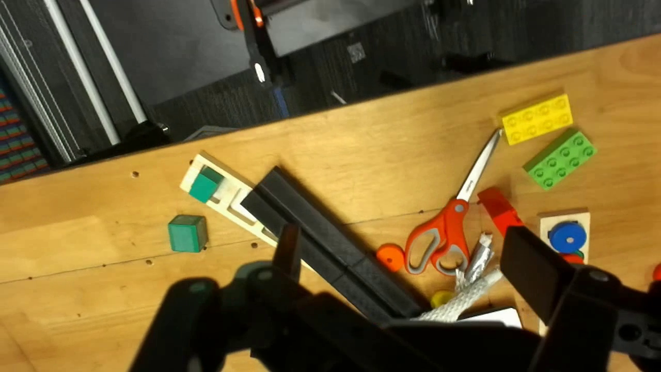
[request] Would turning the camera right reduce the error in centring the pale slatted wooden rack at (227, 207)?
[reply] no
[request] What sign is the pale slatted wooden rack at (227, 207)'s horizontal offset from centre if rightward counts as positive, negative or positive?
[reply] negative
